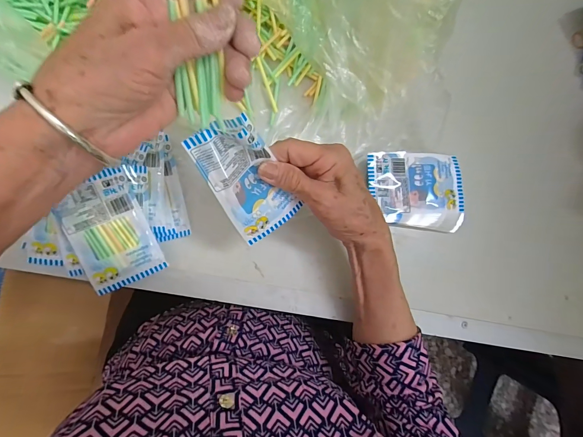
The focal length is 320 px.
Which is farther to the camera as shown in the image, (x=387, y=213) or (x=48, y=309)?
(x=48, y=309)

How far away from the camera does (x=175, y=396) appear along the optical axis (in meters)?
0.26

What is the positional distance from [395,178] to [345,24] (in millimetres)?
157

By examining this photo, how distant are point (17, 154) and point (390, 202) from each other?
305 mm

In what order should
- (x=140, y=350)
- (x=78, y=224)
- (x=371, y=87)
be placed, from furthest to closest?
1. (x=140, y=350)
2. (x=371, y=87)
3. (x=78, y=224)

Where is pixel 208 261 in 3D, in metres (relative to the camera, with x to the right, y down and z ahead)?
(-0.087, 0.046, 0.339)

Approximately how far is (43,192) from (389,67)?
0.30 metres

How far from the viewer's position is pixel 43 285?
17.02 inches

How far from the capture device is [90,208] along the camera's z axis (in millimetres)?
284

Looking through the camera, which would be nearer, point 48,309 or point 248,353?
point 248,353

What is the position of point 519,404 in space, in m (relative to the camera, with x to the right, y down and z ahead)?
(0.758, 0.618, 1.068)

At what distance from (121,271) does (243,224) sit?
0.438 ft

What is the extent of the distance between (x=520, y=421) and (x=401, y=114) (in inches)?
48.22

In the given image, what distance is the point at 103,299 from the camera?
0.47 m

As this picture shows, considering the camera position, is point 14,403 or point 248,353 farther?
point 14,403

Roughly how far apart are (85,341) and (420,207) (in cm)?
48.2

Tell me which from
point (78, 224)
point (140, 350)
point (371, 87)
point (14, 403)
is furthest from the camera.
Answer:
point (14, 403)

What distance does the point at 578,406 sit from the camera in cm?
62.6

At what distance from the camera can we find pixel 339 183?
0.851ft

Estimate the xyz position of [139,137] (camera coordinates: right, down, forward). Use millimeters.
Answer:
(-91, -48, 193)

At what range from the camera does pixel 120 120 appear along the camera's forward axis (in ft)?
0.56

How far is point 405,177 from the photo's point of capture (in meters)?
0.35

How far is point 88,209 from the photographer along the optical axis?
0.929ft
